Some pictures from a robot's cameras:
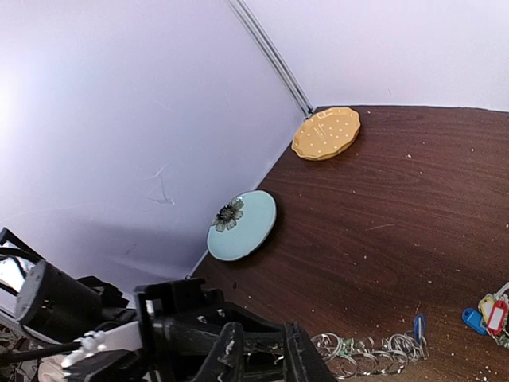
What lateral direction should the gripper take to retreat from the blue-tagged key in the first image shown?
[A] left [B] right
[A]
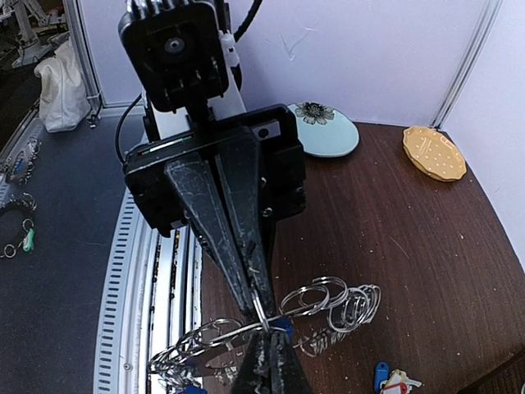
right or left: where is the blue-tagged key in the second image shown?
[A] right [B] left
[A]
